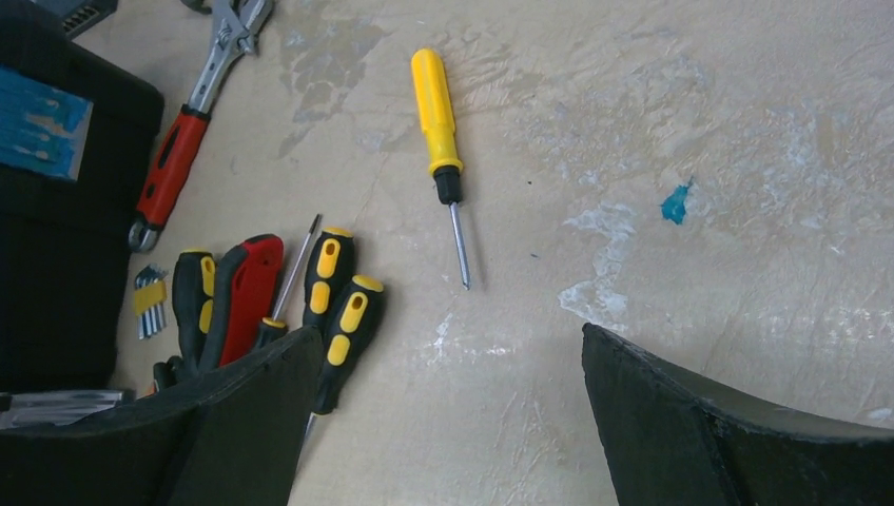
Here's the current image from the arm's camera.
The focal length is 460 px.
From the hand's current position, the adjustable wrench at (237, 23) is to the left.
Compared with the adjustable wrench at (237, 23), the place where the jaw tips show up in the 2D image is lower.
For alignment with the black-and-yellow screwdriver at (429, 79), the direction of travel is left.
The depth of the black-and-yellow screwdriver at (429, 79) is 0.258 meters.
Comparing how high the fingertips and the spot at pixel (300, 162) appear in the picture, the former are lower.
